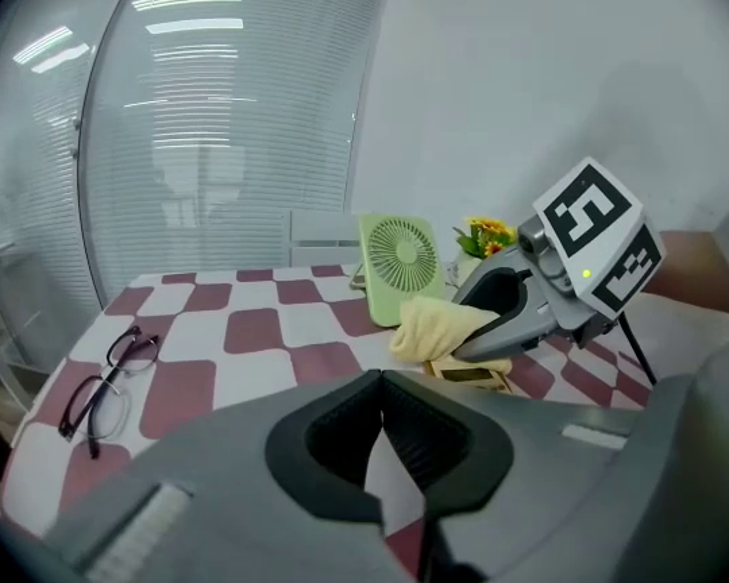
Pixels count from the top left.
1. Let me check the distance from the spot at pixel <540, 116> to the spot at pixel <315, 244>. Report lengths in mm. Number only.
776
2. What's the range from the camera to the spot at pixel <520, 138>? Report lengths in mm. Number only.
354
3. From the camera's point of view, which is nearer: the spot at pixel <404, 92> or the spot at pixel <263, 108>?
spot at pixel <263, 108>
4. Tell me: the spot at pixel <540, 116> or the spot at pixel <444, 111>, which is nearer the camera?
spot at pixel <540, 116>
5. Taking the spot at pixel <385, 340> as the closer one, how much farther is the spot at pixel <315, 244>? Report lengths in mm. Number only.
462
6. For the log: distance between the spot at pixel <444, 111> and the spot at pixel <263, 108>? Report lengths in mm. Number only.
640
